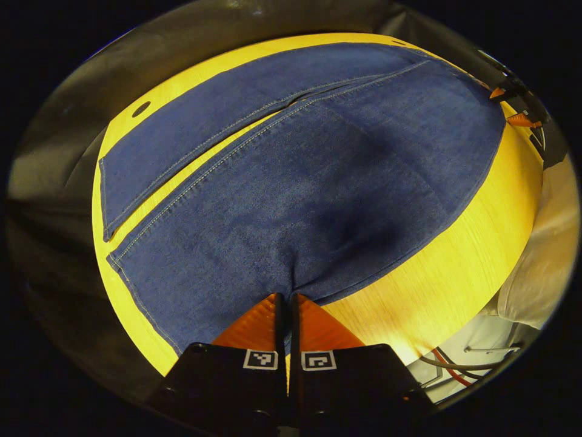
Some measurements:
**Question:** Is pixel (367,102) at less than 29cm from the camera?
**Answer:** yes

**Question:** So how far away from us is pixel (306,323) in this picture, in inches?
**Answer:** 3.8

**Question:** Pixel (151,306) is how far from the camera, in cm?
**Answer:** 15.3

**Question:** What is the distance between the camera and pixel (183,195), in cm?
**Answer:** 17.7

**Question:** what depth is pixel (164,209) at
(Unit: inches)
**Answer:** 7.0

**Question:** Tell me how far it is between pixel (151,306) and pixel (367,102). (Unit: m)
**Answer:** 0.355

